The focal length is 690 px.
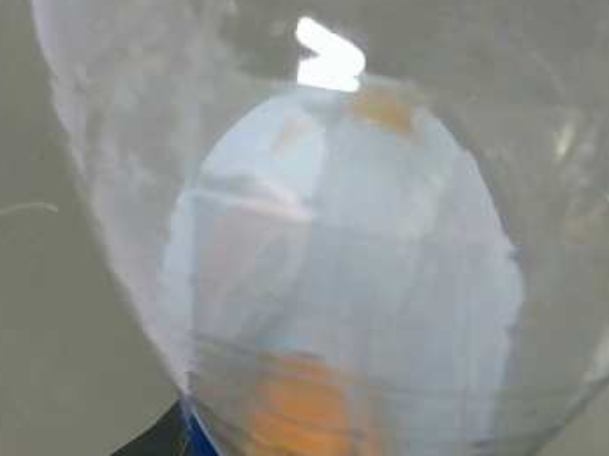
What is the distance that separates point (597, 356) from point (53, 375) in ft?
1.15

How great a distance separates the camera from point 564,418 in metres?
0.34

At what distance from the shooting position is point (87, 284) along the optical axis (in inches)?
18.01

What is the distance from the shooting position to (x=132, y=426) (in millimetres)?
441

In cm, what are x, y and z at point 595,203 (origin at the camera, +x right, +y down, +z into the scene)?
(13.7, -1.1, 32.8)

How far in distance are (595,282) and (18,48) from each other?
0.40 meters

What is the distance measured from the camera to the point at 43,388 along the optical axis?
0.47 metres

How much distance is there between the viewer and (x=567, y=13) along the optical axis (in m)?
0.33

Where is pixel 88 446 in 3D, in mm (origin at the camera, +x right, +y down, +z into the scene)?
(-148, 150, 456)

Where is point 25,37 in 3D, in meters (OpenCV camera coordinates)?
(-0.191, -0.129, 0.481)

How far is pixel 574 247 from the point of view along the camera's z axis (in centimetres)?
33.1

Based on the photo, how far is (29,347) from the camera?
0.48 m

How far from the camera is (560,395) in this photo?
0.34m

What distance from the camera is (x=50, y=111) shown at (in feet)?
1.54
